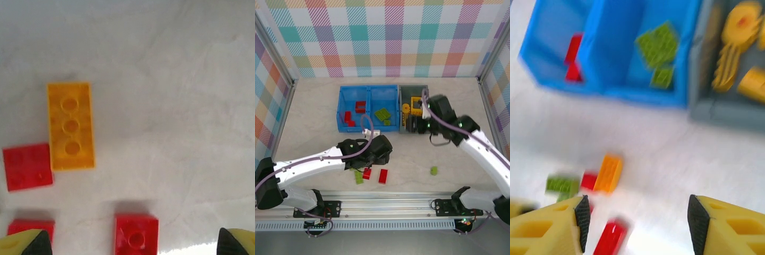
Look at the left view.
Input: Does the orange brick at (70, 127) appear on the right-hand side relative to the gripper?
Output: No
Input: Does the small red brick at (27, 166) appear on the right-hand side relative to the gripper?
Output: No
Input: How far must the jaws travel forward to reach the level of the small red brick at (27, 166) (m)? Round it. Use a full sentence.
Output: Only counting the approach direction, the small red brick at (27, 166) is forward of the fingertip plane by 0.11 m.
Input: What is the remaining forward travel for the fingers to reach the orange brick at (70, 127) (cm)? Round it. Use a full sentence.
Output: Measured along the approach axis, the fingertips are short of the orange brick at (70, 127) by 12 cm.
